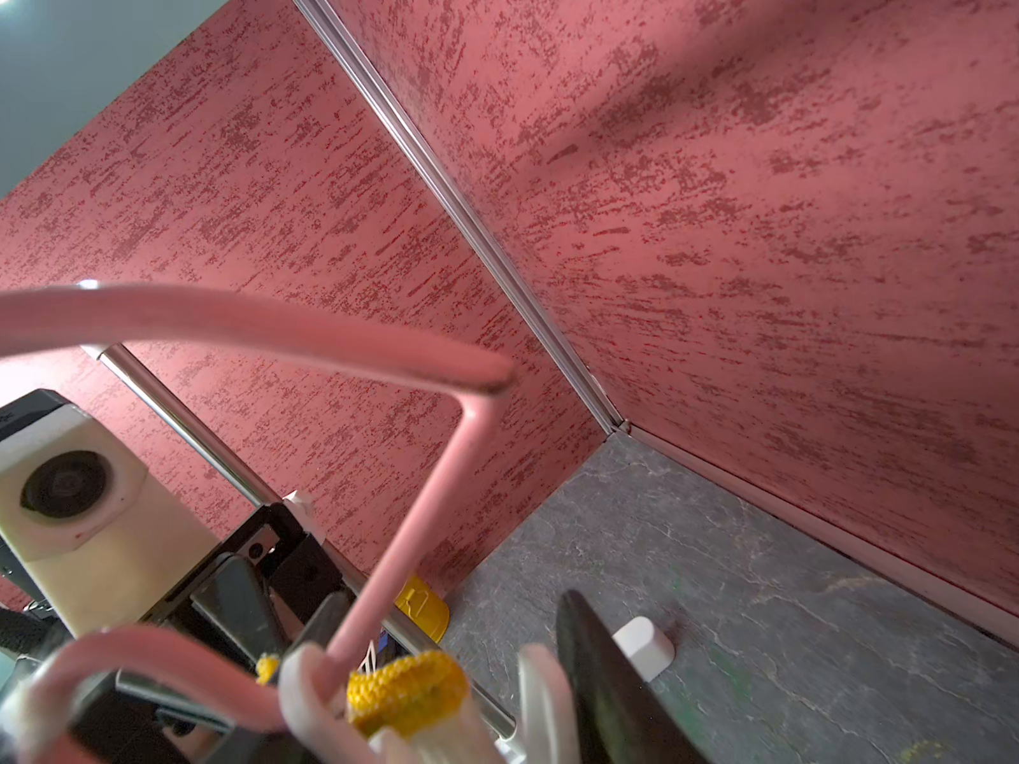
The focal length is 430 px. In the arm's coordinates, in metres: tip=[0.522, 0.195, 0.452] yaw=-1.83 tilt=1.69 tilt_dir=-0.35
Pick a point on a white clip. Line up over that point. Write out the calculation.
White clip: at (299, 689)
Spot straight below the gripper: (454, 617)
Gap right in the picture ≈ -0.012 m
Gap up in the picture ≈ -0.025 m
Picture right, in the arm's axes = (cos(yaw), sin(yaw)) = (cos(-1.83), sin(-1.83)) = (-0.256, -0.967)
Picture up, in the arm's axes = (-sin(yaw), cos(yaw)) = (0.967, -0.256)
Move = gap right × picture right + gap up × picture up = -0.012 × (-0.256, -0.967) + (-0.025) × (0.967, -0.256) = (-0.021, 0.018) m
Goal = tip + move = (0.522, 0.195) + (-0.021, 0.018) = (0.501, 0.213) m
Distance to move = √((-0.021)² + 0.018²) = 0.028 m
Lined up already (within 0.02 m)? 0.028 ≥ 0.02, so no
